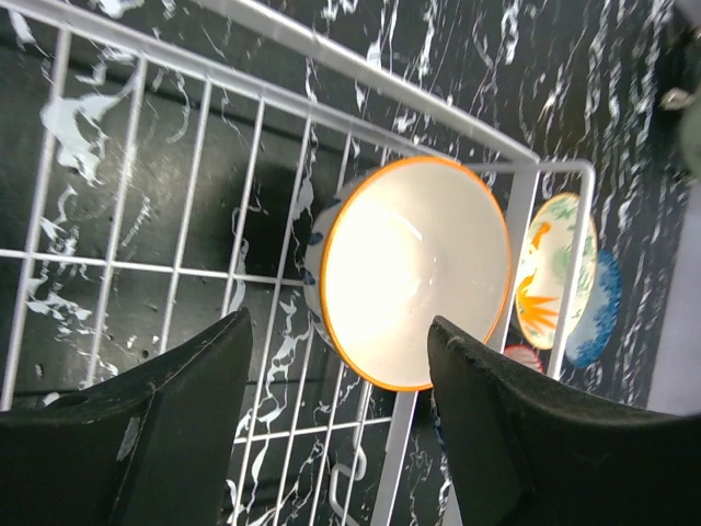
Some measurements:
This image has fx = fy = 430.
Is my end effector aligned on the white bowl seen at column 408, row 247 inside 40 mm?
Nope

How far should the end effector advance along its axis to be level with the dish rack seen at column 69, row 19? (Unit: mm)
116 mm

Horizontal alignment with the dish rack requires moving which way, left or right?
Left

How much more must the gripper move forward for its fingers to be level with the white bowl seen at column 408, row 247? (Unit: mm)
75 mm

